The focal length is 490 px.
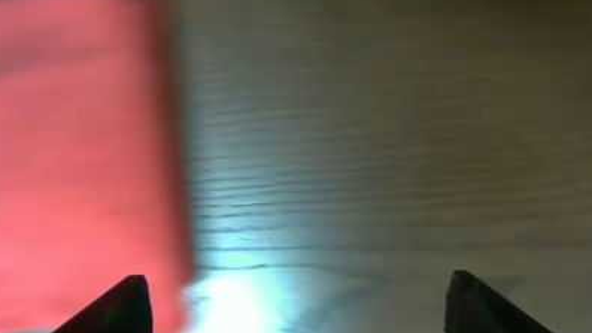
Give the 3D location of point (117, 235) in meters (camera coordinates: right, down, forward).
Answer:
(-0.087, 0.033, 0.236)

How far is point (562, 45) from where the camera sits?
0.223m

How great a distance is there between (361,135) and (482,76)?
0.063 metres

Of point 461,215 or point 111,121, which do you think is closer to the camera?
point 111,121

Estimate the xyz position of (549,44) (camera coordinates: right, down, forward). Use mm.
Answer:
(119, -57, 222)

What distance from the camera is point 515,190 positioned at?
24.0 cm

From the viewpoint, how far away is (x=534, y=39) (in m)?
0.221

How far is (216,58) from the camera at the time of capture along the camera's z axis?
0.217 m

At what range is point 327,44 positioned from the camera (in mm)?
217

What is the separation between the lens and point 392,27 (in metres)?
0.217

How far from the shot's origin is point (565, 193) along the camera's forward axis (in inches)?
9.52

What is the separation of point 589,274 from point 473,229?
69 millimetres

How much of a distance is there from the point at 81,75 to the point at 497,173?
0.202 m

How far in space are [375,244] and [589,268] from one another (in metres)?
0.114

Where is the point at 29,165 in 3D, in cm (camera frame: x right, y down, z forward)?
(-12.5, -0.1, 22.5)

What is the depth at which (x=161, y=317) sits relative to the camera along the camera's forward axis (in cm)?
24.9

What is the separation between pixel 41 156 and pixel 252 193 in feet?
0.328

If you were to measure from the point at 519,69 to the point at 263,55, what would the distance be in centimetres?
12.0

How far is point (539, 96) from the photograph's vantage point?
0.228m

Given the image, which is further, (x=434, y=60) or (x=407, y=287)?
(x=407, y=287)
